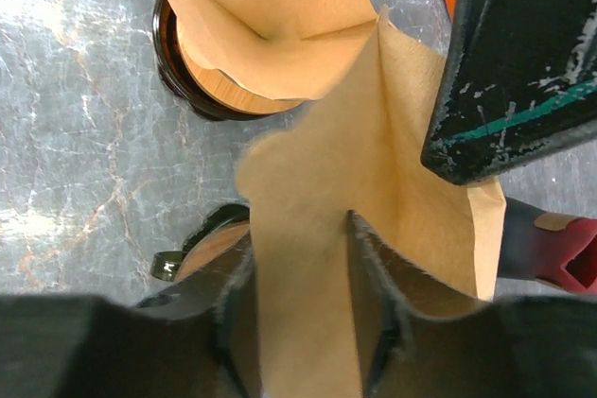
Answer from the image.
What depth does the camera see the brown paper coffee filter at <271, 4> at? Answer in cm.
About 22.7 centimeters.
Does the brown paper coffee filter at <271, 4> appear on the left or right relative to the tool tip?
Easy: left.
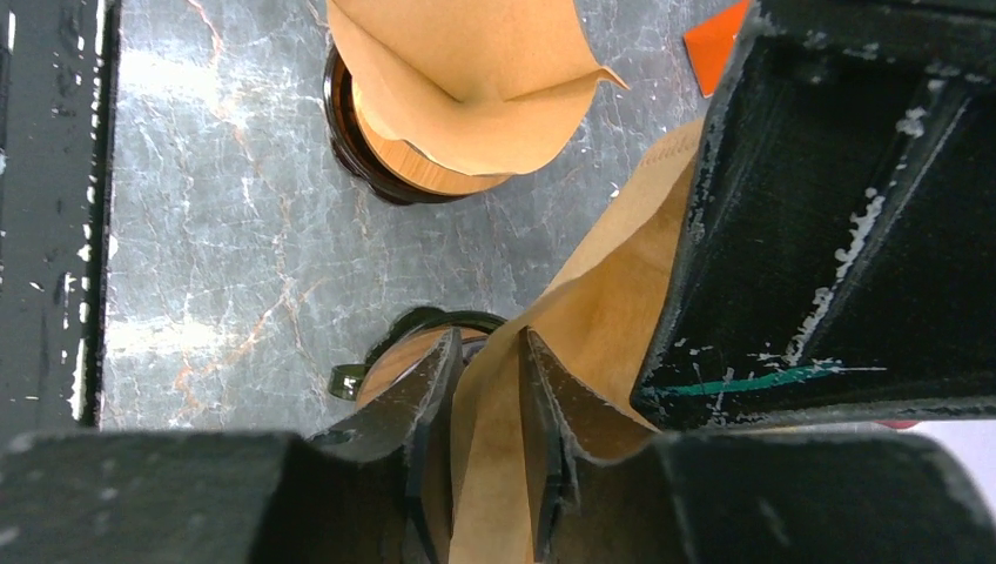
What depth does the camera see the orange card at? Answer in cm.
About 38.2 centimeters.
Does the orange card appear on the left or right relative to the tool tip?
Easy: right.
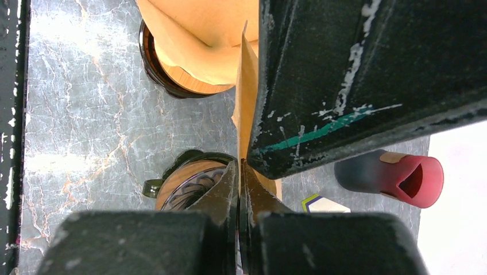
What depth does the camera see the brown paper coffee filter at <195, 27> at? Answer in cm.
About 21.3 centimeters.
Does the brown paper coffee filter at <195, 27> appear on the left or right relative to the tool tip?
Easy: left.
